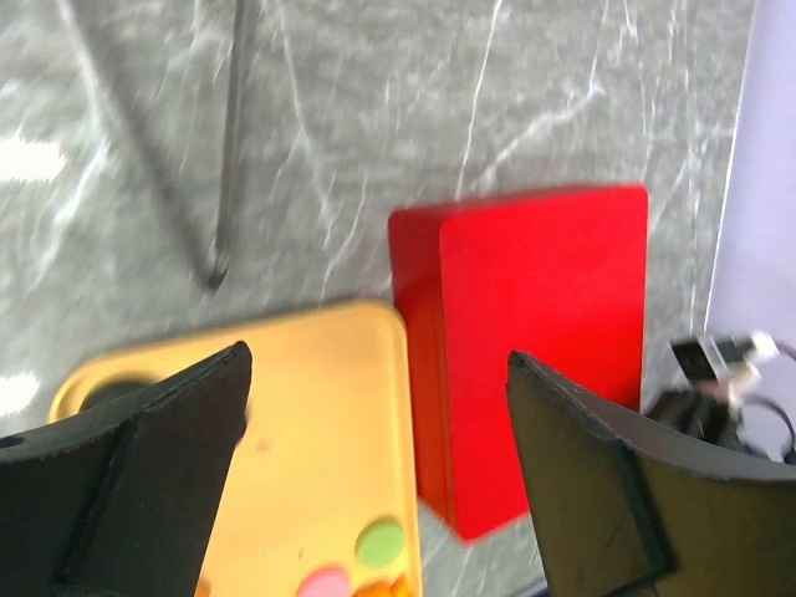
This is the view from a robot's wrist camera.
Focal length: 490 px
which closer to hand, the green cookie located at (381, 542) or the tray located at (323, 398)	the tray
